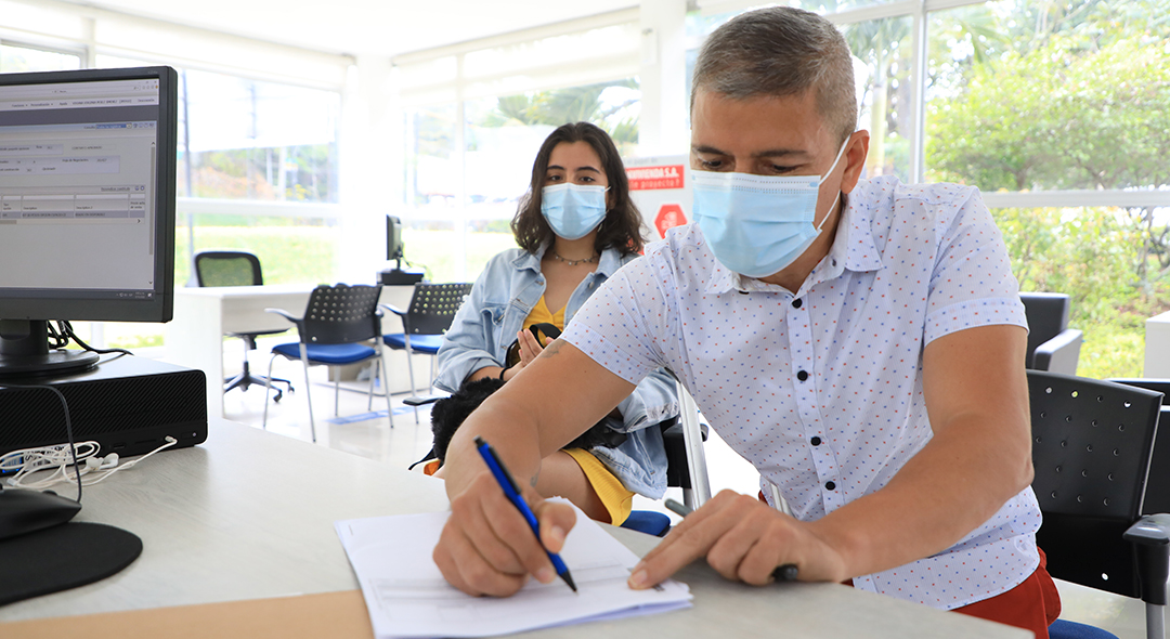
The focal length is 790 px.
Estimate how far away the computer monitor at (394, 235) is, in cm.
573.0
